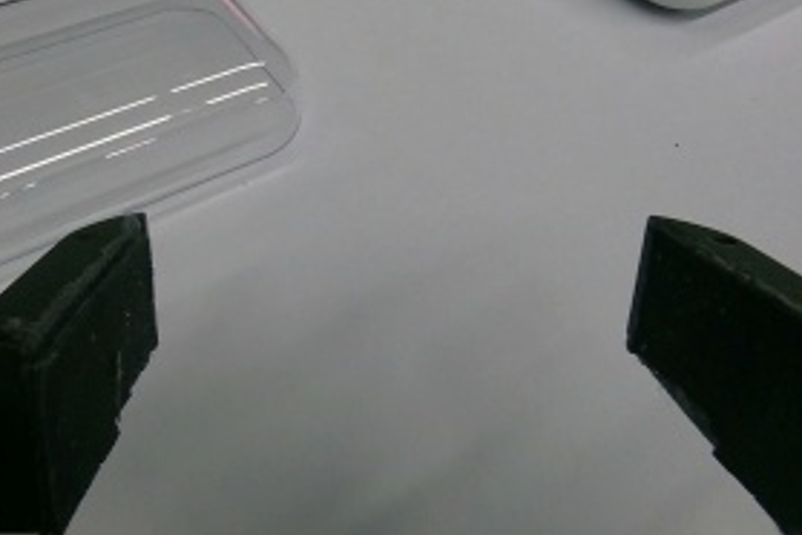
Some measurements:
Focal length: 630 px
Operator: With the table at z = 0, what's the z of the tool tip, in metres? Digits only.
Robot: 0.06
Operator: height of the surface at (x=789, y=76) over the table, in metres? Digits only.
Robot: 0.00
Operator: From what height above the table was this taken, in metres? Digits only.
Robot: 0.15
